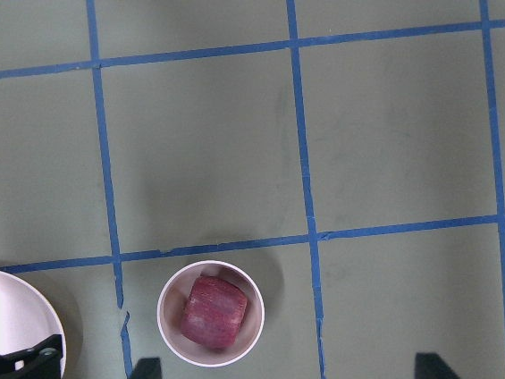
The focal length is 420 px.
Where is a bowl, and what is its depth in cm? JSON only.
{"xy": [176, 290], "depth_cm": 49.6}
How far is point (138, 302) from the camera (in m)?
0.52
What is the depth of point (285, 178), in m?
0.51
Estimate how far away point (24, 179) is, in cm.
50.6
